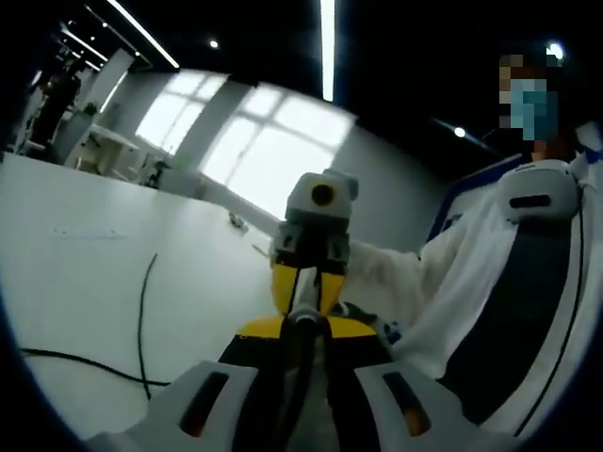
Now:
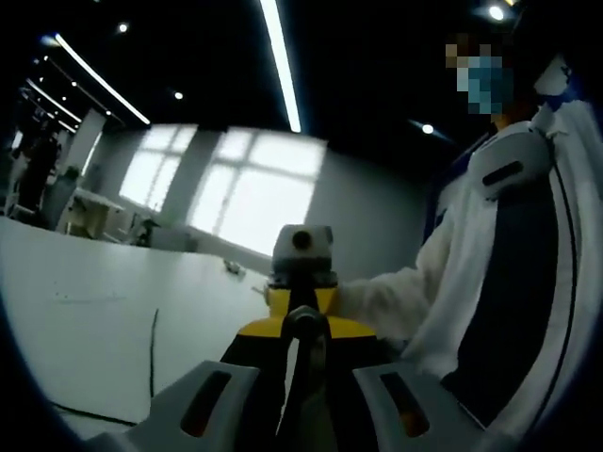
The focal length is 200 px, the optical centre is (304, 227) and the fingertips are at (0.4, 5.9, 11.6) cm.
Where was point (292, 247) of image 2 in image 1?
[310, 199]
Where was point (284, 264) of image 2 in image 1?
[298, 216]
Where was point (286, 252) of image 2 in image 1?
[303, 204]
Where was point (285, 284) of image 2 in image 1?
[293, 250]
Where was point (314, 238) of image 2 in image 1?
[336, 193]
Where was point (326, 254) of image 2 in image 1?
[345, 215]
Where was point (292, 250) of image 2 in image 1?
[310, 203]
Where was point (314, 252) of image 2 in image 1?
[332, 210]
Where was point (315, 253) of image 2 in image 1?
[333, 212]
